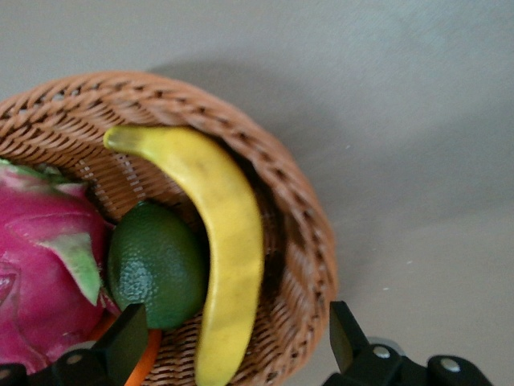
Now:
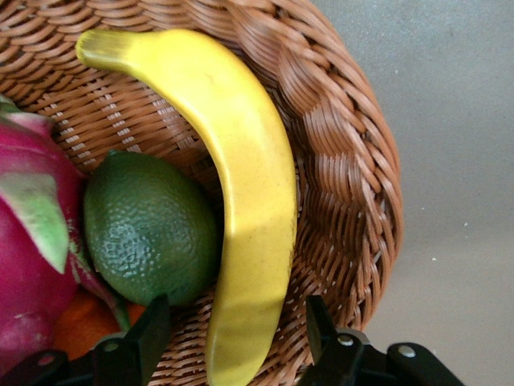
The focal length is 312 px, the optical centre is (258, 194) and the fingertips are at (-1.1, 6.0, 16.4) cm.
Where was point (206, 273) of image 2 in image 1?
[195, 303]
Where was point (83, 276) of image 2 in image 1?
[108, 303]
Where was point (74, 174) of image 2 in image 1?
[102, 225]
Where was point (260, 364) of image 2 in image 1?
[235, 370]
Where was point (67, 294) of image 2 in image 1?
[96, 318]
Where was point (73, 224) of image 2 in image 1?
[101, 266]
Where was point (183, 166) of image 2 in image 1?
[184, 216]
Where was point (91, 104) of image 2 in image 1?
[115, 168]
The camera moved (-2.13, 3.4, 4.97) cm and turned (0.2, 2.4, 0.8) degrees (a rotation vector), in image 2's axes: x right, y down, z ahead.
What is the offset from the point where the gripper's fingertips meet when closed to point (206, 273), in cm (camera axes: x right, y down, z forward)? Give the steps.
Same point in image 1: (195, 303)
Lens distortion: small
With the camera's turn undone = (195, 303) rotated by (-0.2, -2.4, -0.8) degrees = (183, 306)
Parallax in y = 306 - 273 = 33 px
Pixels from centre = 306 - 194 = 112 px
Depth = (focal length * move down - pixels from centre * move ahead) / parallax = (312 * 3.4 - 112 * 4.97) / 33 = (1060.8 - 556.64) / 33 = 504.16 / 33 = 15.3 cm
Right of the camera = (x - centre x) * depth / focal length = (206 - 258) * 15.3 / 312 = -2.6 cm
Down from the camera = (y - centre y) * depth / focal length = (273 - 194) * 15.3 / 312 = 3.9 cm
Offset = (right, down, depth) - fingertips = (-2.6, 3.9, 15.3) - (-1.1, 6.0, 16.4) = (-1.5, -2.1, -1.1) cm
Between the fingers? no
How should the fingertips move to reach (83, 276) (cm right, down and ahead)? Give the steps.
Same point in image 1: (108, 303)
Lens distortion: small
With the camera's turn undone = (108, 303) rotated by (-0.2, -2.4, -0.8) degrees = (93, 309)
Parallax in y = 309 - 276 = 33 px
Pixels from centre = 309 - 194 = 115 px
Depth = (focal length * move down - pixels from centre * move ahead) / parallax = (312 * 3.4 - 115 * 4.97) / 33 = (1060.8 - 571.55) / 33 = 489.25 / 33 = 14.8 cm
Right of the camera = (x - centre x) * depth / focal length = (83 - 258) * 14.8 / 312 = -8.3 cm
Down from the camera = (y - centre y) * depth / focal length = (276 - 194) * 14.8 / 312 = 3.9 cm
Offset = (right, down, depth) - fingertips = (-8.3, 3.9, 14.8) - (-1.1, 6.0, 16.4) = (-7.2, -2.1, -1.6) cm
Between the fingers? no
